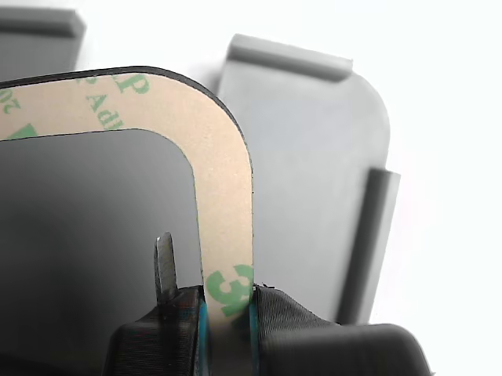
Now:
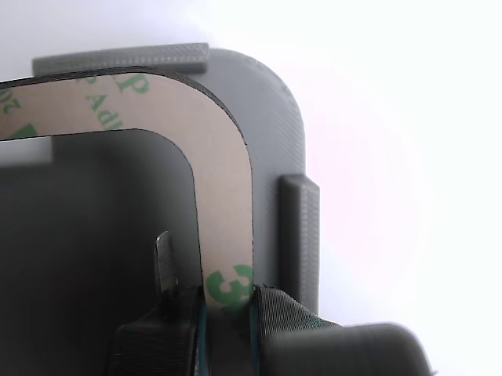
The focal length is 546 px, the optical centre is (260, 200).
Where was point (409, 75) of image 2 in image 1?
[450, 125]
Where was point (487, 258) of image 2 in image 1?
[485, 277]
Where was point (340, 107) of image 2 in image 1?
[399, 137]
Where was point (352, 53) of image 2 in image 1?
[414, 100]
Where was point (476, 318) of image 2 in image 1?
[470, 325]
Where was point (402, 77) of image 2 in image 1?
[446, 125]
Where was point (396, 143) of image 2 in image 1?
[433, 173]
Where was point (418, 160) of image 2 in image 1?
[447, 189]
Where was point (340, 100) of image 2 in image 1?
[399, 132]
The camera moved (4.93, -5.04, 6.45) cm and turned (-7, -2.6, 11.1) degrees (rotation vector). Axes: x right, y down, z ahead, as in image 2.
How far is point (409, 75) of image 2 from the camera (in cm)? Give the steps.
In image 1: (450, 125)
Lens distortion: too large to triangulate
Depth ≈ 24.0 cm
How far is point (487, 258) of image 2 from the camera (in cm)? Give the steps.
In image 1: (485, 277)
Lens distortion: too large to triangulate
Depth ≈ 26.1 cm
